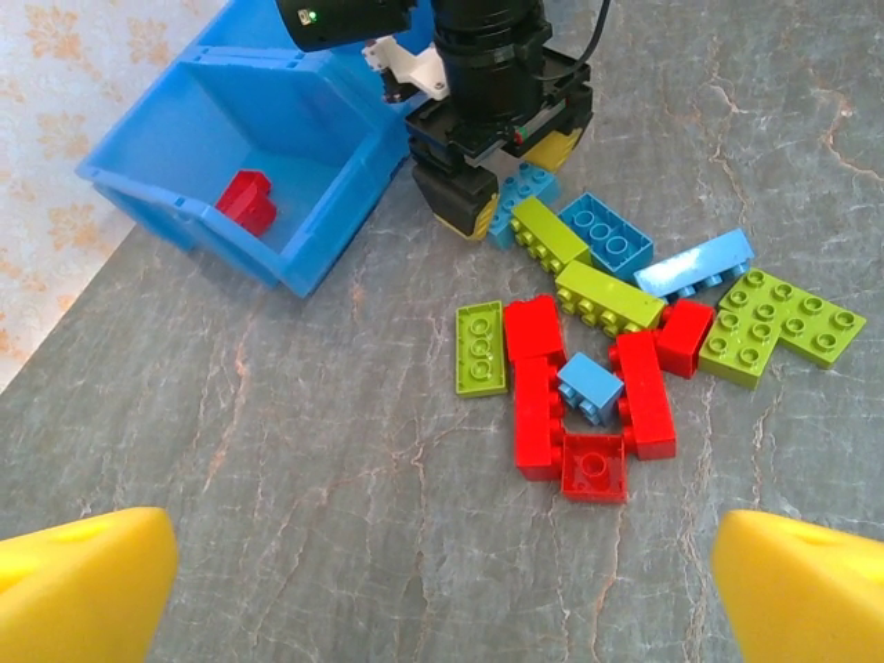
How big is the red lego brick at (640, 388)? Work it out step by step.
Real size ≈ 6.9 cm
Edge pixels: (631, 333), (653, 459)
Apparent size = √((653 − 631)² + (459 − 333)²) = 128 px
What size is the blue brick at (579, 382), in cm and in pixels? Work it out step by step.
Real size ≈ 3.5 cm
Edge pixels: (560, 369), (614, 406)
Apparent size = √((614 − 560)² + (406 − 369)²) = 65 px
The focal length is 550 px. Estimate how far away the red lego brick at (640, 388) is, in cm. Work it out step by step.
Depth = focal length × real size ÷ apparent size = 550 × 6.9 ÷ 128 = 29.6 cm
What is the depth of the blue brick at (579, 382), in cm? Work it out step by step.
Depth = focal length × real size ÷ apparent size = 550 × 3.5 ÷ 65 = 29.6 cm
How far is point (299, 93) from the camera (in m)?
0.44
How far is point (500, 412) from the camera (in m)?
0.34
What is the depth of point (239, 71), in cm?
46.1
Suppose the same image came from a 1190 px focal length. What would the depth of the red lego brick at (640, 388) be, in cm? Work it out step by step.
Depth = focal length × real size ÷ apparent size = 1190 × 6.9 ÷ 128 = 64.1 cm
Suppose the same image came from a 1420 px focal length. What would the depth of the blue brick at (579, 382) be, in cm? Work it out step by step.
Depth = focal length × real size ÷ apparent size = 1420 × 3.5 ÷ 65 = 76.5 cm
